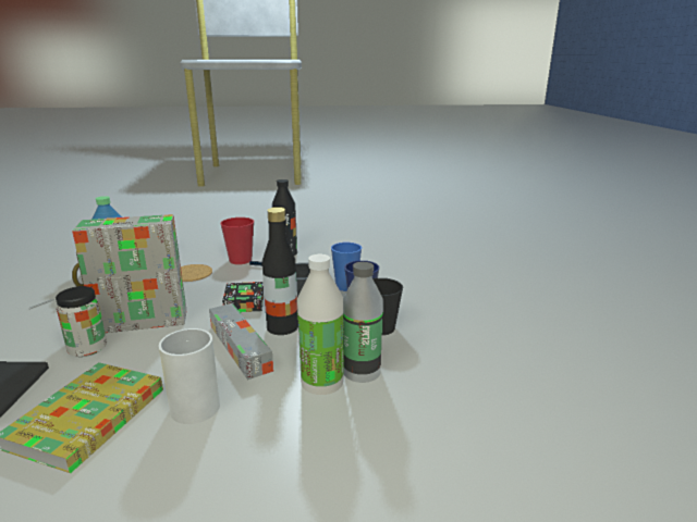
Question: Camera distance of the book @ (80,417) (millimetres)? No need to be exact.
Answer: About 670mm

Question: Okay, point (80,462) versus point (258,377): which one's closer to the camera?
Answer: Point (80,462)

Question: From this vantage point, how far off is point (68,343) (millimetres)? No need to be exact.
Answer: About 833mm

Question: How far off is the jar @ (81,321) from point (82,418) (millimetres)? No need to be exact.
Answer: About 204mm

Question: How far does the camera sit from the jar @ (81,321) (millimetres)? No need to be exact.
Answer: About 818mm

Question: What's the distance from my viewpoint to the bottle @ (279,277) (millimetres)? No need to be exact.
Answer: About 869mm

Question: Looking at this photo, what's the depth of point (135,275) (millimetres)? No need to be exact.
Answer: About 891mm

